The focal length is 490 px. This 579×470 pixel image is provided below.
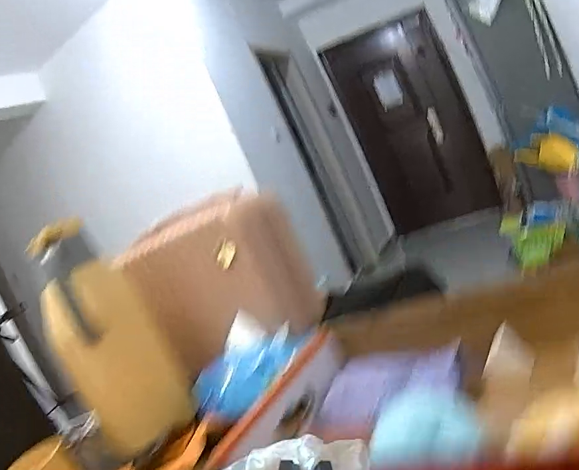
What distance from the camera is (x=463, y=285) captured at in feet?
9.82

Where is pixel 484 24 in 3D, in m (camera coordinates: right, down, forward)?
(1.144, -1.354, 2.679)

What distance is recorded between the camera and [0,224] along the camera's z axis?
13.102ft

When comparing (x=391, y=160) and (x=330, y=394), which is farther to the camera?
(x=391, y=160)

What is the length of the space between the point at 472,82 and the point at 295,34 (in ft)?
5.78

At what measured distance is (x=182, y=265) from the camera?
0.67 m

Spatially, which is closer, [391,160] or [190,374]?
[190,374]

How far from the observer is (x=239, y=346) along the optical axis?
1.877 feet

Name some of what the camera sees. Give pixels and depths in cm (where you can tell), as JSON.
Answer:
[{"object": "cardboard carton", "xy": [222, 262], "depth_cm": 64.7}, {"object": "bag", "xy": [262, 464]}, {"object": "yellow suitcase", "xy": [102, 342], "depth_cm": 56.2}]

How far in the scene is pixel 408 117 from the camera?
469.6 centimetres

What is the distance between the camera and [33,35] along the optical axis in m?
2.95

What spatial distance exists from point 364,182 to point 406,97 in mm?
967

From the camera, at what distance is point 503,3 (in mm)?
2594

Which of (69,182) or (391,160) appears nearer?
(69,182)

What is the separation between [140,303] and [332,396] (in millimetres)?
307

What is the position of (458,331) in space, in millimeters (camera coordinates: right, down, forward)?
(159, 86, 440)

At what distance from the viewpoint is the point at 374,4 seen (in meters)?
4.50

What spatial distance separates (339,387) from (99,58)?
339.6cm
